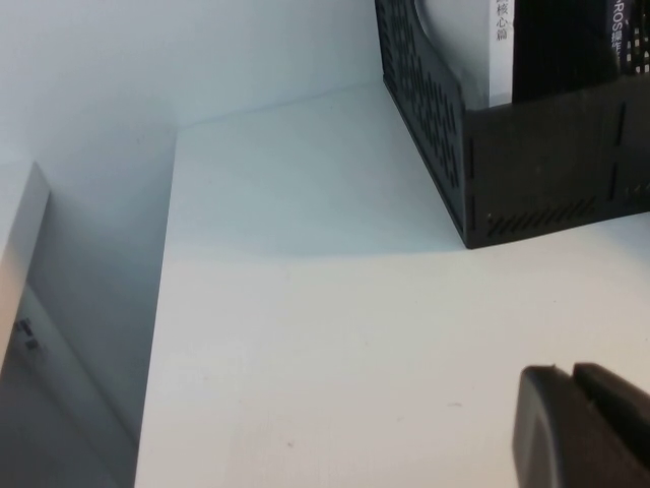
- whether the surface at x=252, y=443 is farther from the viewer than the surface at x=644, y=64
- no
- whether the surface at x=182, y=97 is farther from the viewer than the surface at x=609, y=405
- yes
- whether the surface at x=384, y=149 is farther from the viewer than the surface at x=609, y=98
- yes
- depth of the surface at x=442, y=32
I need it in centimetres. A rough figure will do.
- 44 cm
